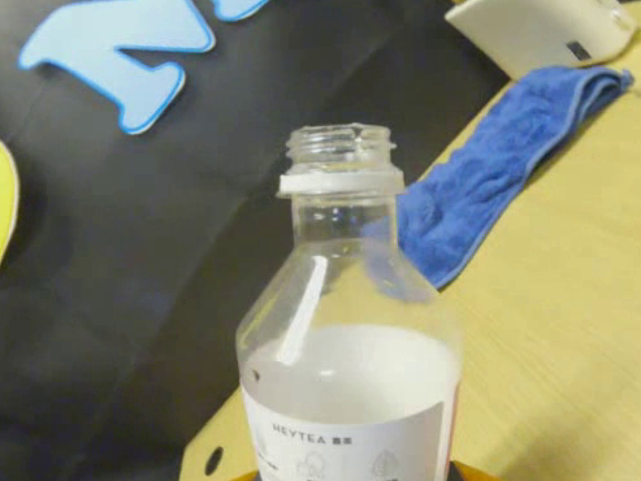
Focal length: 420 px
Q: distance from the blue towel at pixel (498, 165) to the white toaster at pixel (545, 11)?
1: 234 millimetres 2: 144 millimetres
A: 1: 234 millimetres
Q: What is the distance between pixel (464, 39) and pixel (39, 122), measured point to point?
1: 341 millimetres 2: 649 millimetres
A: 2: 649 millimetres
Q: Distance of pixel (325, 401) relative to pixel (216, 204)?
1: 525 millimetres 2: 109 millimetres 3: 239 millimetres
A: 1: 525 millimetres
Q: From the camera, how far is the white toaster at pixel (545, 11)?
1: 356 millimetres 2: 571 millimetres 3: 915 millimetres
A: 1: 356 millimetres
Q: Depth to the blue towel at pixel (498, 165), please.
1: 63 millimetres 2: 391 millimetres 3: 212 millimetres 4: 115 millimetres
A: 2: 391 millimetres
